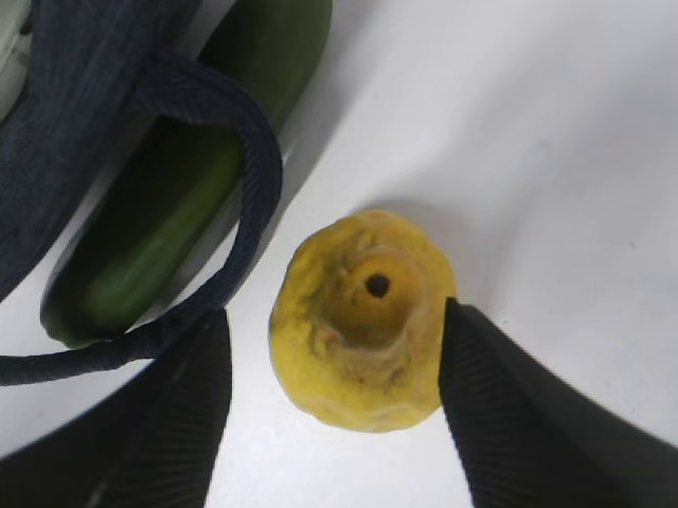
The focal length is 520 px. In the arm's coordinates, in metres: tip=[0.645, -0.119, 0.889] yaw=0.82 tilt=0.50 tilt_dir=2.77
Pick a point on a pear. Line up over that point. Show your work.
Pear: at (361, 319)
Going straight down, the gripper lands at: (356, 324)
Gap right in the picture ≈ 0.001 m
Gap up in the picture ≈ 0.001 m
Picture right, in the arm's axes = (cos(yaw), sin(yaw)) = (cos(0.82), sin(0.82)) = (0.682, 0.731)
Picture up, in the arm's axes = (-sin(yaw), cos(yaw)) = (-0.731, 0.682)
Move = gap right × picture right + gap up × picture up = 0.001 × (0.682, 0.731) + 0.001 × (-0.731, 0.682) = (0.000, 0.001) m
Goal = tip + move = (0.645, -0.119) + (0.000, 0.001) = (0.645, -0.118) m
Distance to move = √(0.000² + 0.001²) = 0.001 m
Lined up to begin with (within 0.02 m)? 0.001 < 0.02, so yes
